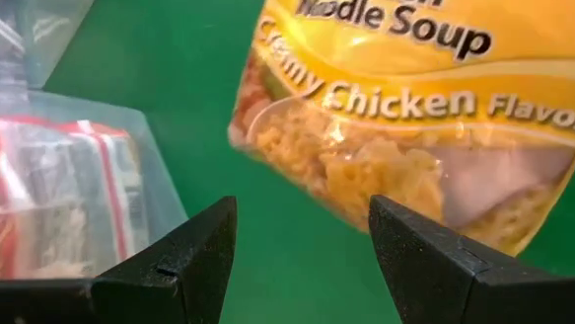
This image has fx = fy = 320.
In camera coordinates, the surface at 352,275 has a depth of 6.0 in.
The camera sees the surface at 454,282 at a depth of 2.6 in.
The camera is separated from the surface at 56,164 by 7.1 in.
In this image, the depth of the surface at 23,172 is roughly 6.4 in.
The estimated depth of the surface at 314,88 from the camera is 4.6 in.
